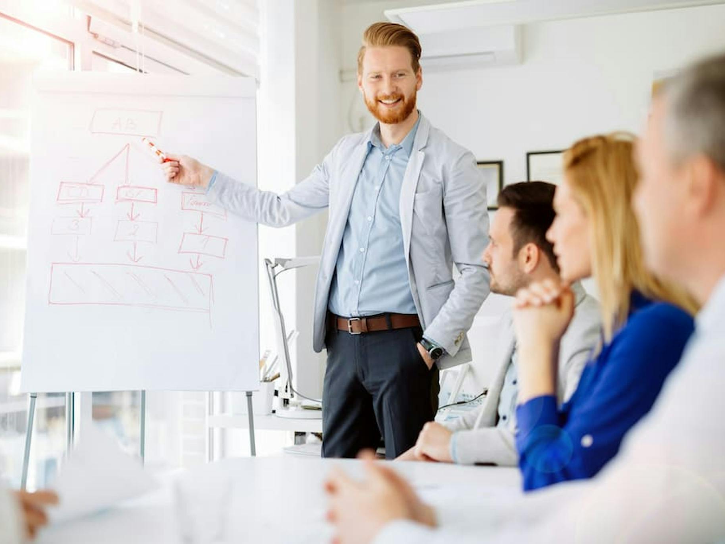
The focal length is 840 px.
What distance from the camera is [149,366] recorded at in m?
2.56

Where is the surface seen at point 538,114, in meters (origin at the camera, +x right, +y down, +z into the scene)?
(1.06, -0.95, 5.06)

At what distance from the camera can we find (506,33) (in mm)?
4791

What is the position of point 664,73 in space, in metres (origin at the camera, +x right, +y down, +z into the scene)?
(1.71, -1.12, 4.77)

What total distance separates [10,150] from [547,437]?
2419 mm

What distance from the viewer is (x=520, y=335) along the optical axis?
126 centimetres

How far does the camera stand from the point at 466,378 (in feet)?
12.6

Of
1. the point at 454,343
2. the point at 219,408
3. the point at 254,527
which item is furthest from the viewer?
the point at 219,408

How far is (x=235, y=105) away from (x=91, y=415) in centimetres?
141

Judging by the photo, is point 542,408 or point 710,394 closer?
point 710,394

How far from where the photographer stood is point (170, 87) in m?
2.71

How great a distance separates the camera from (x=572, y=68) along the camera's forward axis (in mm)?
4992

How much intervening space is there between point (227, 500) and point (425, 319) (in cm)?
139

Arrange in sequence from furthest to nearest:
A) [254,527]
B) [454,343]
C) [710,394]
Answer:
[454,343], [254,527], [710,394]

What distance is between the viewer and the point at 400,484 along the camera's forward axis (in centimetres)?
94

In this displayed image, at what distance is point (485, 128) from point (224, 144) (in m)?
2.75

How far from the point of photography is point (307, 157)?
4.61 meters

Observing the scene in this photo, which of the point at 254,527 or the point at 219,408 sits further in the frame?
the point at 219,408

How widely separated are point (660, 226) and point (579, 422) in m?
0.39

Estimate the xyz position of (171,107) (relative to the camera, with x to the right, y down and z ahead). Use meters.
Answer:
(-0.61, -0.53, 2.69)

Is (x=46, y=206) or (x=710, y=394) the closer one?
(x=710, y=394)

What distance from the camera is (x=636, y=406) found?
3.53ft

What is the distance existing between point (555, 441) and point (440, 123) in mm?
4217
